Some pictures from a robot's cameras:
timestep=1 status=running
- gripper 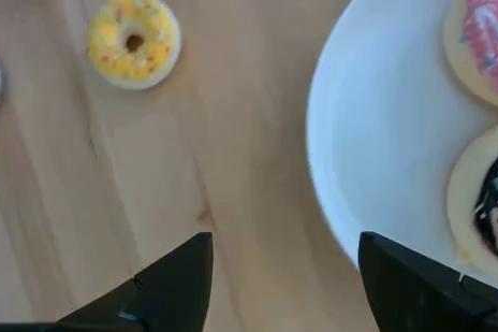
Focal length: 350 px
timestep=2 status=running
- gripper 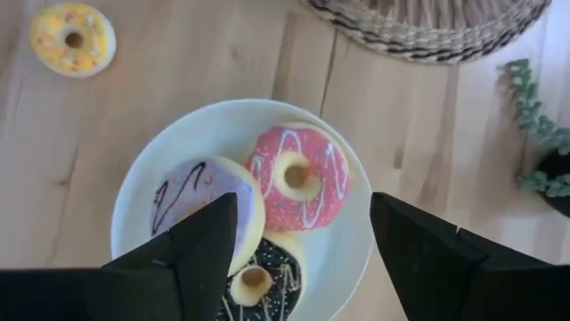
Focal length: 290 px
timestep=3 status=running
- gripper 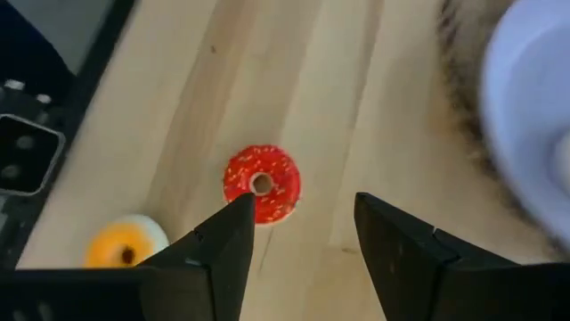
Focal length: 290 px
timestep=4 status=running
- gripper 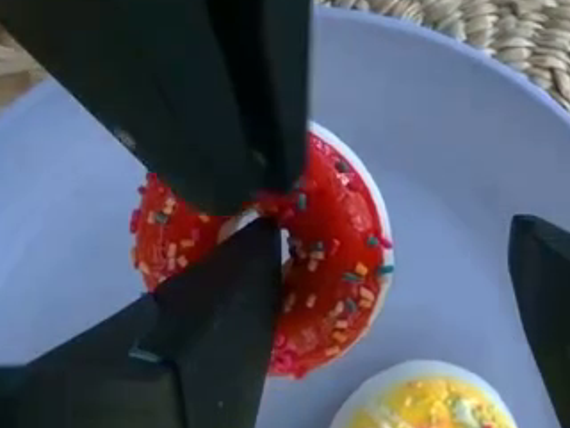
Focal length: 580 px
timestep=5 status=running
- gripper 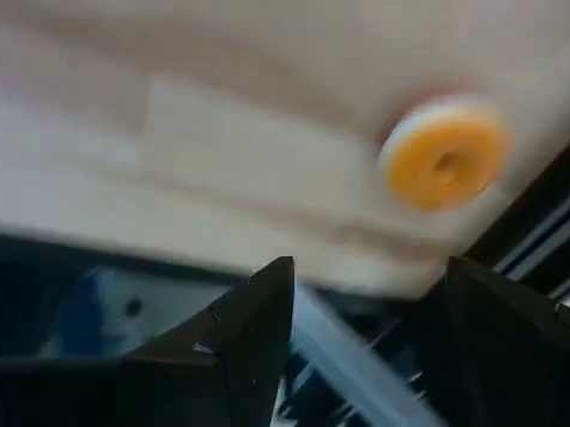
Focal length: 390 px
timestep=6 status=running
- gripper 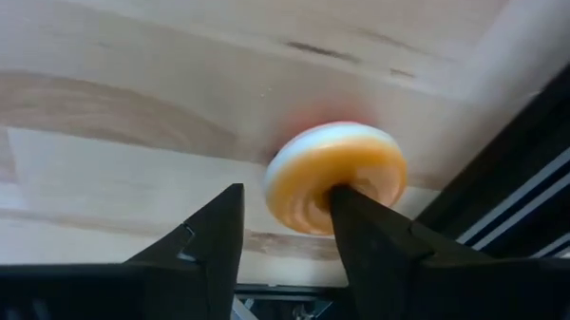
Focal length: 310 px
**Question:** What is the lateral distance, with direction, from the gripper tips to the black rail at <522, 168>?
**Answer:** Right: 9.7 centimetres

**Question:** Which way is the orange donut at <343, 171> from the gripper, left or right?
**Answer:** Right

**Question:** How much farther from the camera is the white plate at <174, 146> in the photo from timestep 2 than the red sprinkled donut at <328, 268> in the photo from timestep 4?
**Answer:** 10.7 centimetres

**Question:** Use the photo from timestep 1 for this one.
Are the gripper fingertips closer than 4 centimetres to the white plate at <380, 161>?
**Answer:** No

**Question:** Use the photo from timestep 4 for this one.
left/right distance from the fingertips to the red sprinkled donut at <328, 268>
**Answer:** Left: 1.5 centimetres

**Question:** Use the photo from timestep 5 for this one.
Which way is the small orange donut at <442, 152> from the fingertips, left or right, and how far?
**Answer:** Right: 3.1 centimetres

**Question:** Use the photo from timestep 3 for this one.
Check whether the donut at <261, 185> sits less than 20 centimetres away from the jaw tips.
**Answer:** Yes

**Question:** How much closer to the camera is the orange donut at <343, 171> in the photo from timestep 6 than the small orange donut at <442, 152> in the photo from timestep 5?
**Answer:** 6.2 centimetres

